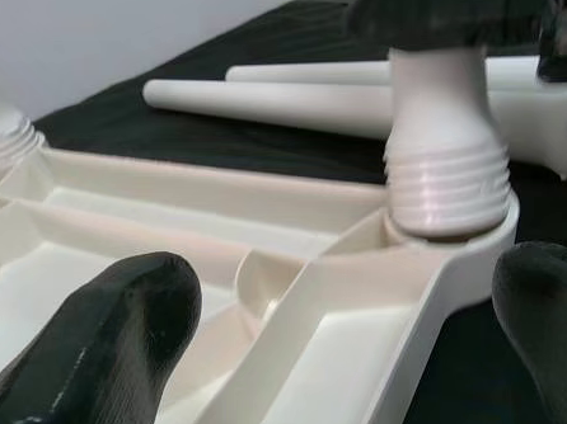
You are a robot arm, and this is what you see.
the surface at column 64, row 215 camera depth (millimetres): 291
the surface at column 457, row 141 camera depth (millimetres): 173
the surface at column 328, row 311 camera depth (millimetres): 194
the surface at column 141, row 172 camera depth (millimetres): 303
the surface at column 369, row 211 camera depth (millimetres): 214
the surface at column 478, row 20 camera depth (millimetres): 146
